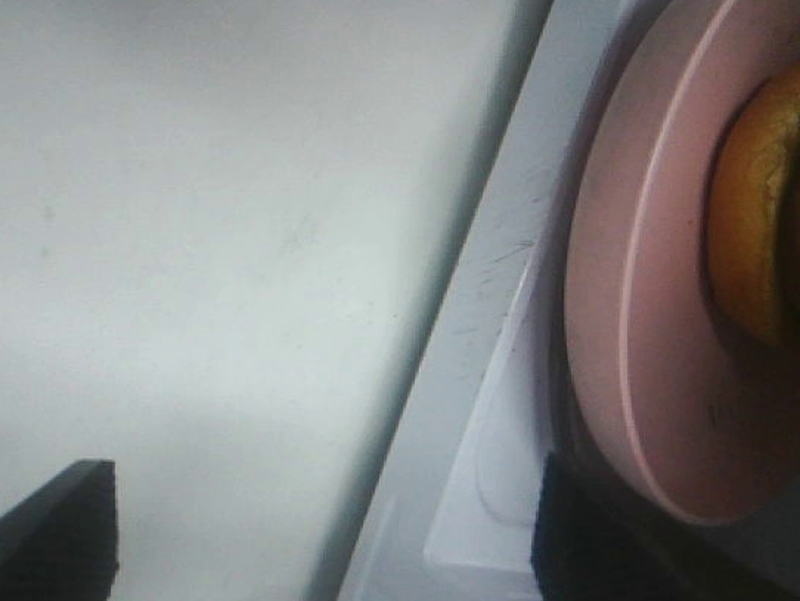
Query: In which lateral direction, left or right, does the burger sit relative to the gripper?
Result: Right, that's it.
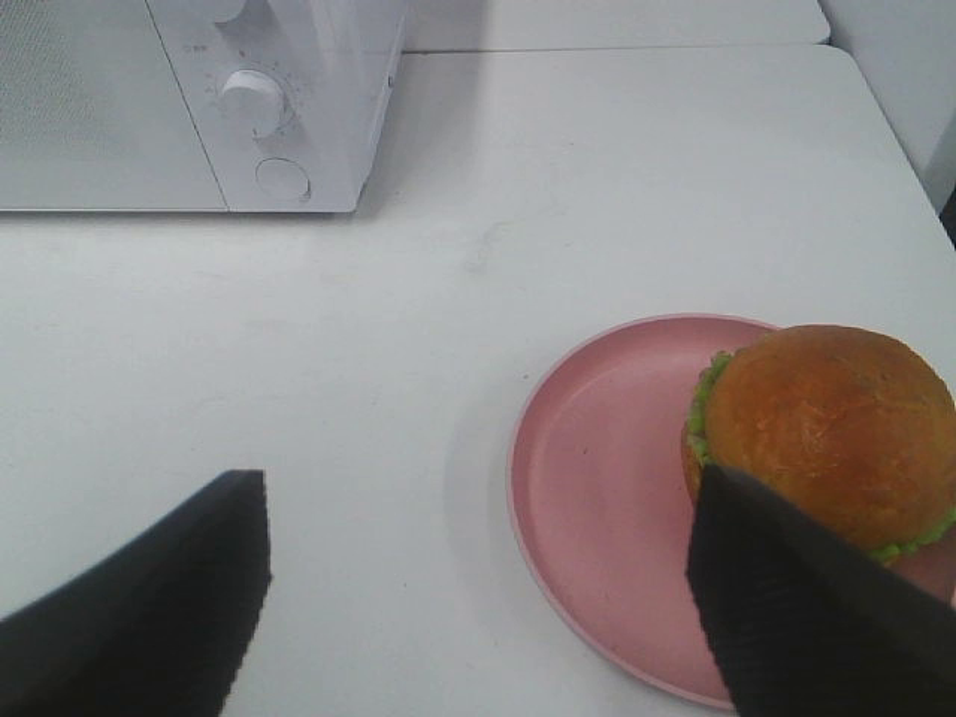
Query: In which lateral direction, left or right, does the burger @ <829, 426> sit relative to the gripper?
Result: Right, that's it.
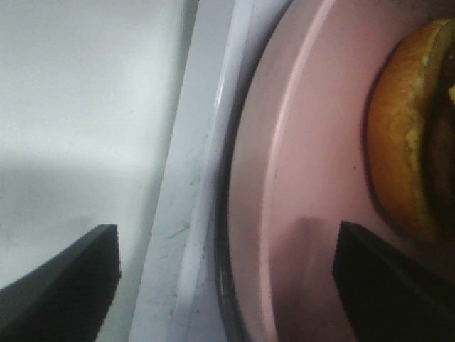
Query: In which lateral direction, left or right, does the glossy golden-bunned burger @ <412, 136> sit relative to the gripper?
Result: Right, that's it.
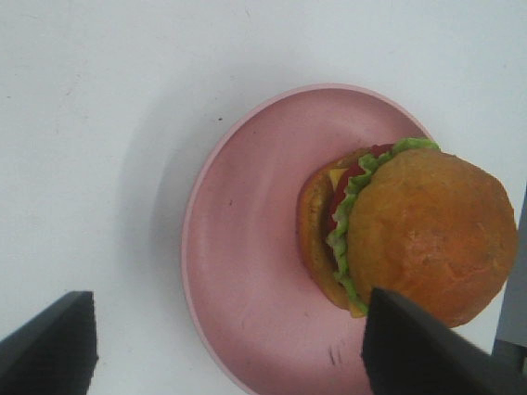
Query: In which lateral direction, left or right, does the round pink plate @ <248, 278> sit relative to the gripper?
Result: Right, that's it.
